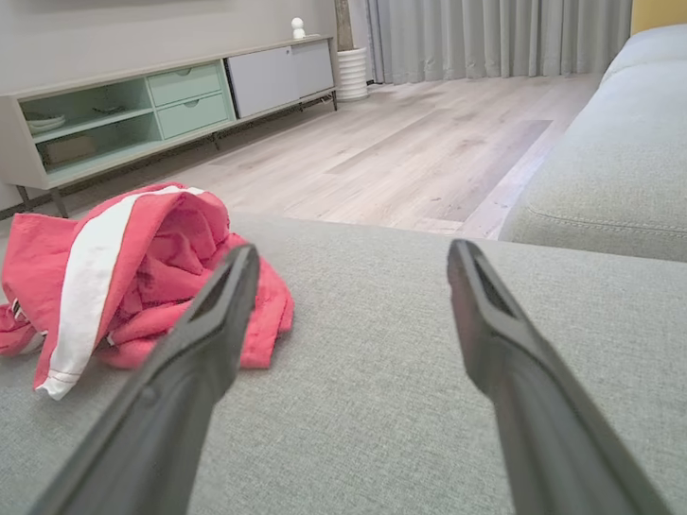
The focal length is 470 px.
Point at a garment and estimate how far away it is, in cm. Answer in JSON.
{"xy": [104, 273], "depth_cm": 33.0}
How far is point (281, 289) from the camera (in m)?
0.355
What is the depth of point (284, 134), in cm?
271.9
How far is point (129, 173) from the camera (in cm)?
240.1
